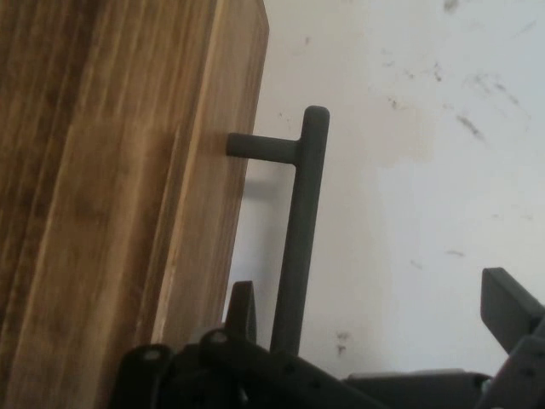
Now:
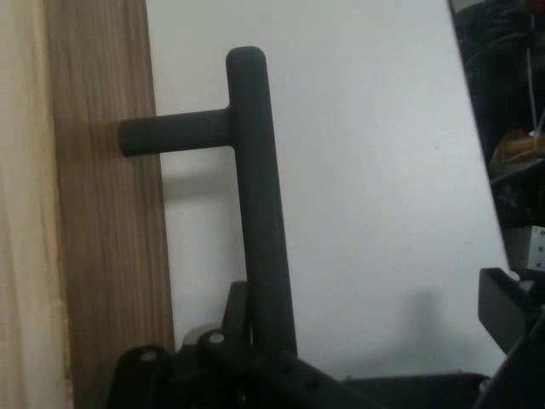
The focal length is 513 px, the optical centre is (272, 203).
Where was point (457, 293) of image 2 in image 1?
out of view
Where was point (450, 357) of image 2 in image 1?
out of view
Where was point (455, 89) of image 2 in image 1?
out of view
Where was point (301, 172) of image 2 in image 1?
out of view
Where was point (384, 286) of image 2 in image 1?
out of view
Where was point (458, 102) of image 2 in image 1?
out of view
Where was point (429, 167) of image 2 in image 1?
out of view
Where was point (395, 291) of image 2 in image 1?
out of view
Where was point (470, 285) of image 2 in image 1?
out of view
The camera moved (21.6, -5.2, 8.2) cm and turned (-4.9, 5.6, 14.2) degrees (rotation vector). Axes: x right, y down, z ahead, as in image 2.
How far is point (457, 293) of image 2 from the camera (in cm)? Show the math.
Same point in image 1: out of view, so can't triangulate
Depth by eye ≈ 24.2 cm
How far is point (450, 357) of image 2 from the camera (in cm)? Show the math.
Same point in image 1: out of view, so can't triangulate
Depth by eye ≈ 23.9 cm
